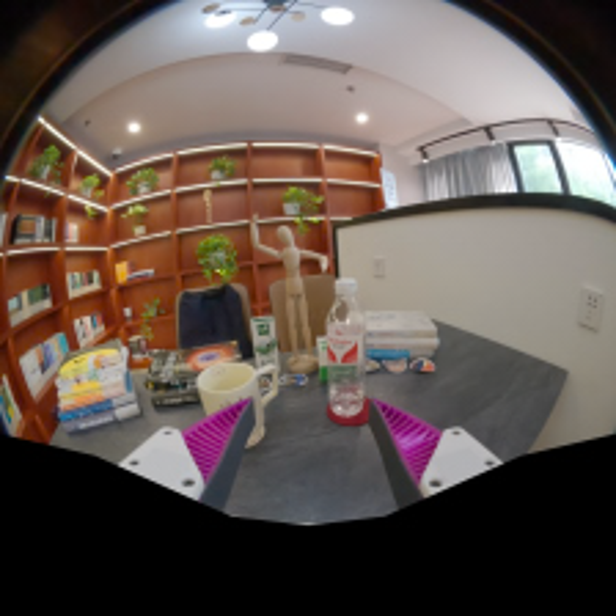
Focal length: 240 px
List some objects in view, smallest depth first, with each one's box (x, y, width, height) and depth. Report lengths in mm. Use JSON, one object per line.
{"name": "clear plastic bottle", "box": [327, 278, 41, 148], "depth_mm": 343}
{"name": "white mug", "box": [195, 363, 83, 85], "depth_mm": 347}
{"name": "red coaster", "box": [327, 399, 41, 27], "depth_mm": 361}
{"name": "wooden mannequin figure", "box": [250, 214, 77, 160], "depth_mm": 494}
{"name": "chair", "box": [176, 283, 77, 75], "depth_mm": 1041}
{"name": "chair", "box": [270, 275, 66, 77], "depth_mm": 1264}
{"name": "green potted plant", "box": [126, 168, 34, 27], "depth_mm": 1727}
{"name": "green potted plant", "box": [121, 204, 27, 32], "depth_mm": 1821}
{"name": "green potted plant", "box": [209, 157, 27, 25], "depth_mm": 2016}
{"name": "green potted plant", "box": [195, 234, 44, 49], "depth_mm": 2136}
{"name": "green potted plant", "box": [140, 297, 25, 44], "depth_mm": 2139}
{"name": "green potted plant", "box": [283, 187, 41, 47], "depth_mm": 2296}

